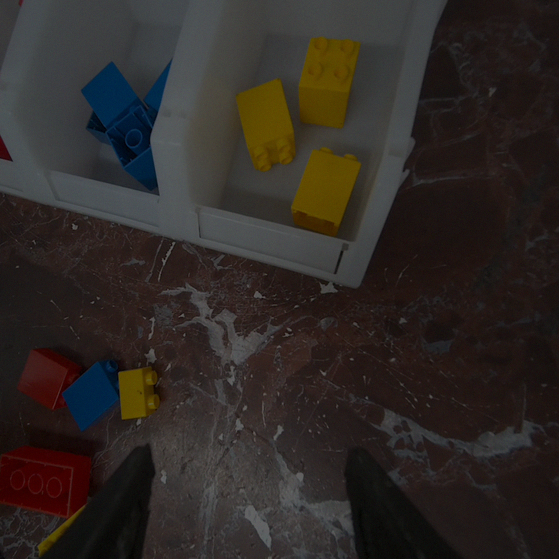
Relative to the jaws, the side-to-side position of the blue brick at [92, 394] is 11.0 cm left.
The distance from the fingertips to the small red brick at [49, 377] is 21.3 cm.
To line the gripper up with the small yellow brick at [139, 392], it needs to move 7.4 cm left.
